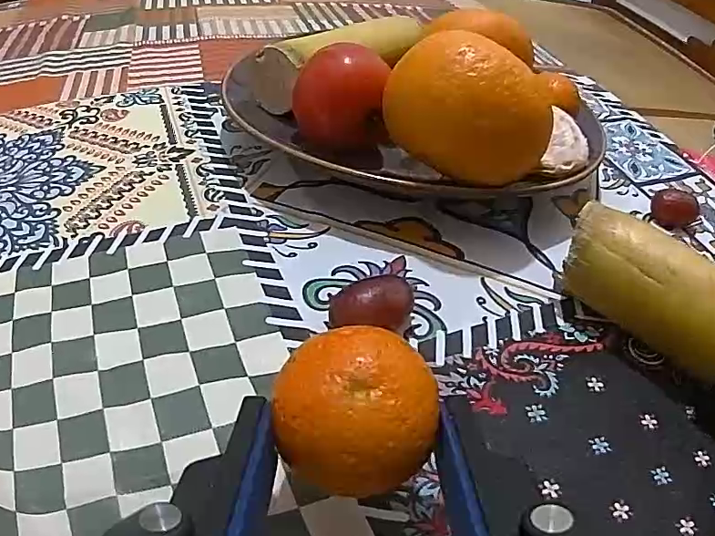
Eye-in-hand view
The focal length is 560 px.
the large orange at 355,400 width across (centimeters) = 3
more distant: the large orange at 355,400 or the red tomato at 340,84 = red tomato
